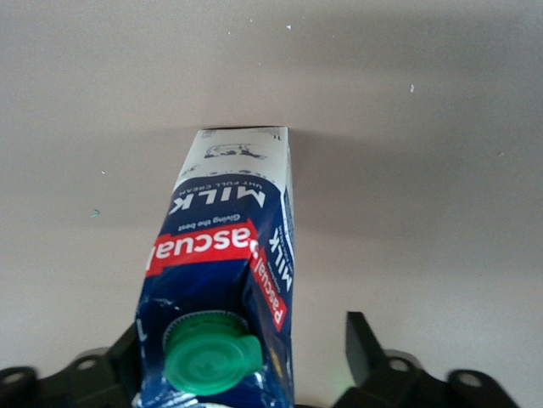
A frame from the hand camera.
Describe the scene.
A blue, white and red milk carton with a green screw cap sits on a plain greyish surface, its printing upside down in this view. Black gripper fingers reach in from the bottom on either side of it. A few tiny specks are scattered over the surface.
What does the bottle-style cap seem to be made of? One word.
Plastic
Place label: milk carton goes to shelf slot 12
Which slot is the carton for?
Shelf slot 12
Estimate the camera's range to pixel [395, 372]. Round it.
From where the picture was taken, pixel [395, 372] is about 10cm away.
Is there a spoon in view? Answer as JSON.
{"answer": "no"}
